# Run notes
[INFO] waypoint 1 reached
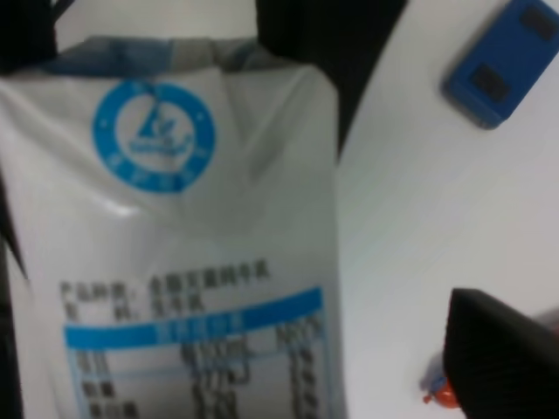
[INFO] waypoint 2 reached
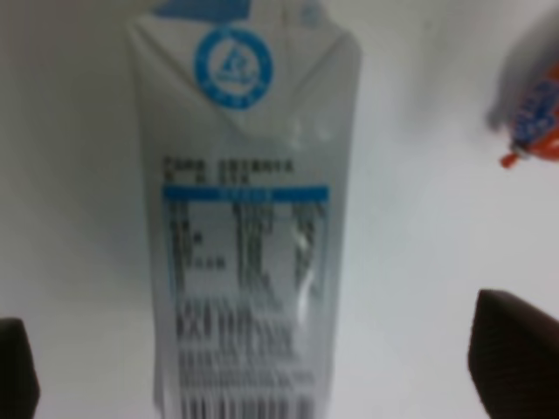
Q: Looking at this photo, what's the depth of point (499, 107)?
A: 16cm
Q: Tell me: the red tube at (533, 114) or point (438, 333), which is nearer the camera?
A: The red tube at (533, 114)
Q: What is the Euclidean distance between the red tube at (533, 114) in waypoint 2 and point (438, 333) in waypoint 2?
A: 9cm
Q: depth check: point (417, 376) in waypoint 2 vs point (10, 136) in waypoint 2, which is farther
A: Point (417, 376) in waypoint 2
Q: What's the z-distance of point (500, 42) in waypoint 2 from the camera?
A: 15cm
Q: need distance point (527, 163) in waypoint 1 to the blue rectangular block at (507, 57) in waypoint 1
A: 8cm
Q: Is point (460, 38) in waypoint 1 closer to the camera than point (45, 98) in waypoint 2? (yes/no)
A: No
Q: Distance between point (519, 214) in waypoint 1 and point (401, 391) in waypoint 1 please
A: 15cm
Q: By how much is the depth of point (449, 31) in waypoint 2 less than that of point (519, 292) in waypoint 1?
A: 23cm
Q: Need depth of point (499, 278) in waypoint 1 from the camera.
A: 38cm
